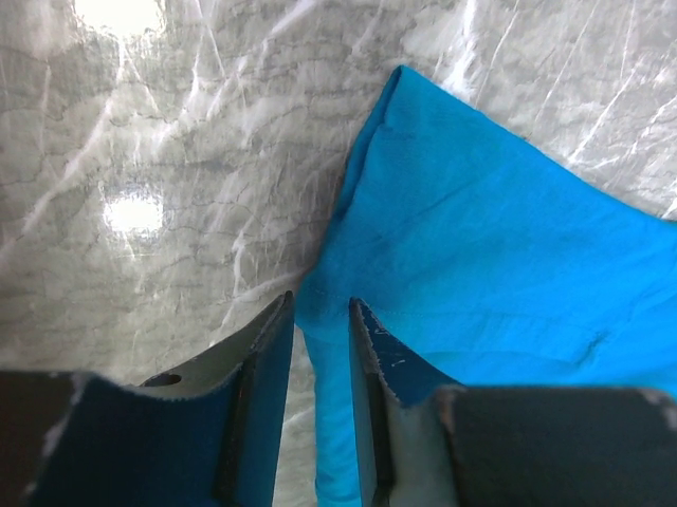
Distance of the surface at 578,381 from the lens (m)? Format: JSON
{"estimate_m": 0.229}
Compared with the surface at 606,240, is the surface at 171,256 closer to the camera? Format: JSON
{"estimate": true}
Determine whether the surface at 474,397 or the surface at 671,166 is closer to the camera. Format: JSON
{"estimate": "surface at 474,397"}
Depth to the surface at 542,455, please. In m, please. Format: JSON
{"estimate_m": 0.030}
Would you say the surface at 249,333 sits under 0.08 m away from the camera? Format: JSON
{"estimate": false}
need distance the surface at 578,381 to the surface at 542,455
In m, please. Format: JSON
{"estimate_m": 0.239}
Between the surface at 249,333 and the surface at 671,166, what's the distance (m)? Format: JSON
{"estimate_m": 0.198}
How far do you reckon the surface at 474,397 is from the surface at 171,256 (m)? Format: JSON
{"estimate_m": 0.133}
